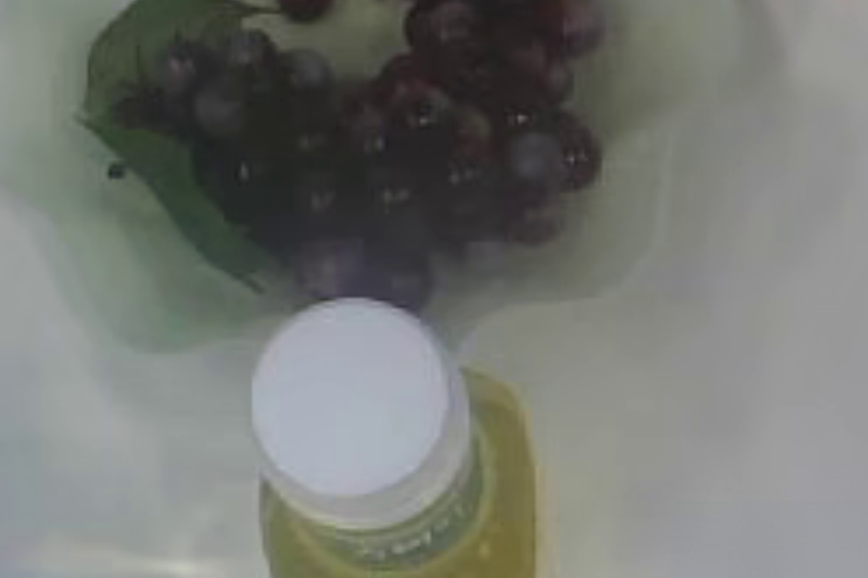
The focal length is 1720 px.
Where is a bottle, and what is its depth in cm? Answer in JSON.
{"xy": [400, 460], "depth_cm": 30.6}
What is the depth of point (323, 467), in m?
0.308
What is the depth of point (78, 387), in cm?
54.7
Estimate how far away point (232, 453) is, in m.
0.529
